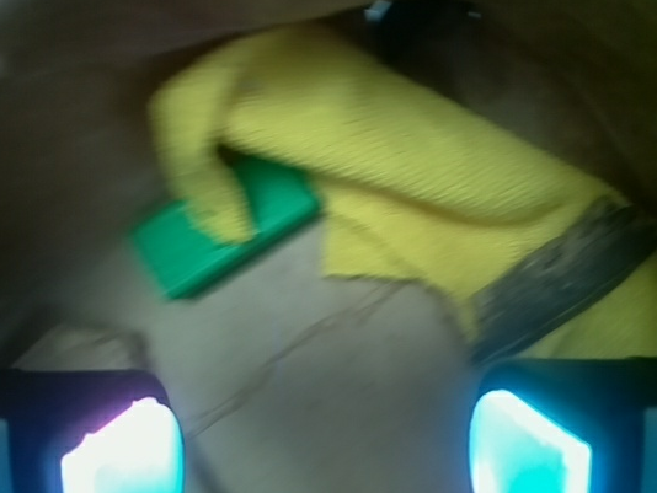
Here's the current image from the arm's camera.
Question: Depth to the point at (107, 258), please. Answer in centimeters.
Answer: Approx. 14.7 cm.

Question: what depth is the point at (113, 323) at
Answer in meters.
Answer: Approx. 0.146 m.

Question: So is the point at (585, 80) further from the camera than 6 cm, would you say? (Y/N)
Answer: Y.

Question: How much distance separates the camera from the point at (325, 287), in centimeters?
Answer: Approx. 14.8 cm.

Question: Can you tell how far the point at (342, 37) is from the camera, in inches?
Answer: Approx. 4.8 in.

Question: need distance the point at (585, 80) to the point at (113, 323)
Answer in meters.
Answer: Approx. 0.178 m.

